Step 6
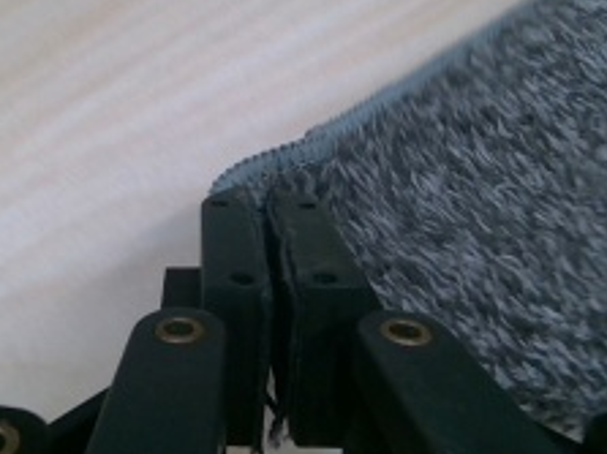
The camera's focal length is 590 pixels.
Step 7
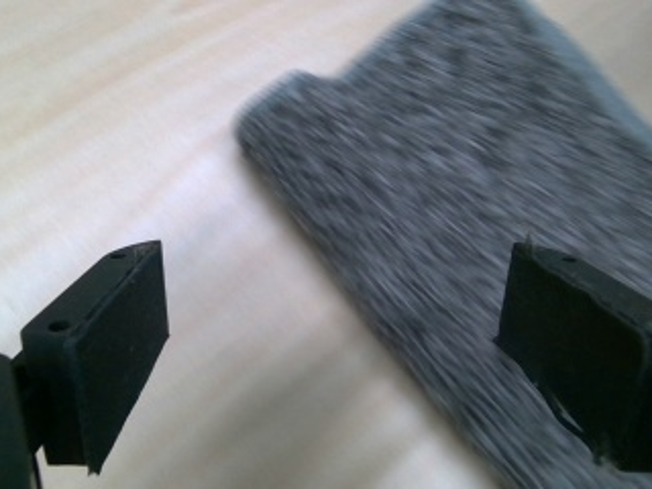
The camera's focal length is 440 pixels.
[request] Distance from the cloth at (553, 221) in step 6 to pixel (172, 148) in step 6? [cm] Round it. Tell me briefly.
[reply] Looks like 10 centimetres.
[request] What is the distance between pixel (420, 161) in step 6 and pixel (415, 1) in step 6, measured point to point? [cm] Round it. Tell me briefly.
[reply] roughly 6 centimetres
